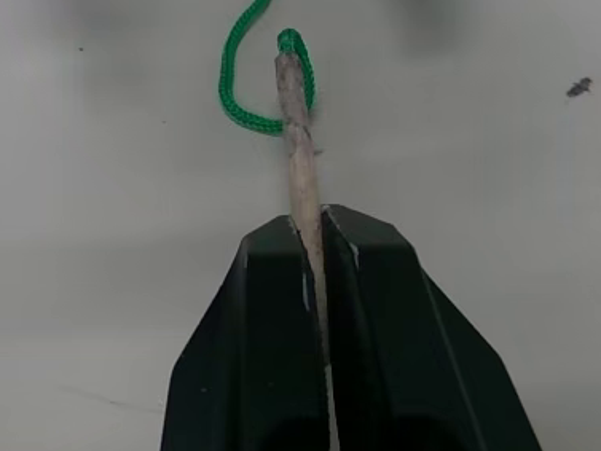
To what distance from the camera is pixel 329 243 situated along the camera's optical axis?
0.095 m

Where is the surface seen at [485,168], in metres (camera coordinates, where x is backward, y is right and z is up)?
(-0.114, 0.033, 0.010)

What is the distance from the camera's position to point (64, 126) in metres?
0.112

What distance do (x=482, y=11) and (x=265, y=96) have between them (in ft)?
0.168

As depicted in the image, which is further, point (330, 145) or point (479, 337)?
point (330, 145)

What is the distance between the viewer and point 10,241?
10.2 cm

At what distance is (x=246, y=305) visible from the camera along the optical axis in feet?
0.226

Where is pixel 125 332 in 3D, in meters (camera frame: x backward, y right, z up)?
(-0.096, -0.027, -0.017)

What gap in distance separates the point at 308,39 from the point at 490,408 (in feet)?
0.272

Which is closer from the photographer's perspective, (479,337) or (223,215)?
(479,337)

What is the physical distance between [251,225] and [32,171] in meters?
0.041

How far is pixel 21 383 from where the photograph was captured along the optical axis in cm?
9.2

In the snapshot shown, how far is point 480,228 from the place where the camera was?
0.354 ft

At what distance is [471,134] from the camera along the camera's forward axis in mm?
117

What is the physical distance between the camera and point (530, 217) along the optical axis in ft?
0.362

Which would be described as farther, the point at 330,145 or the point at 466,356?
the point at 330,145

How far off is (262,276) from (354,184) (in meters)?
0.041

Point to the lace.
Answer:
[255, 15]
